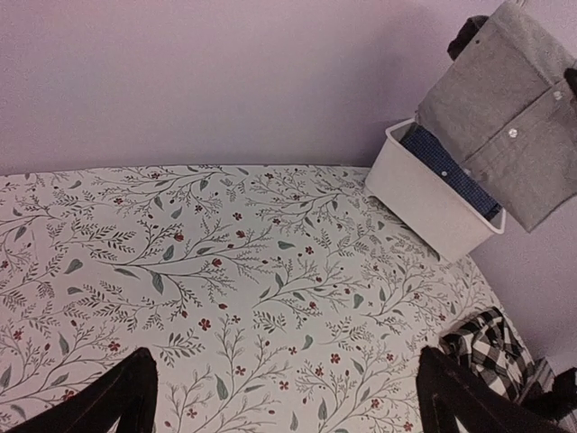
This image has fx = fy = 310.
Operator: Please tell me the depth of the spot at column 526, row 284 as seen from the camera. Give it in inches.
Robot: 24.8
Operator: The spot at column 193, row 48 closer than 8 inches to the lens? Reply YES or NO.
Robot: NO
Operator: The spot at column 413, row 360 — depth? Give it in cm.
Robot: 45.8
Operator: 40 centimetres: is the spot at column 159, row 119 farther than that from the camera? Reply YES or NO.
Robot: YES
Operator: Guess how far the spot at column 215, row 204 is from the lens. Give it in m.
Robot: 0.543
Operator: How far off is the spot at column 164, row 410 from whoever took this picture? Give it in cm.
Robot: 29.3
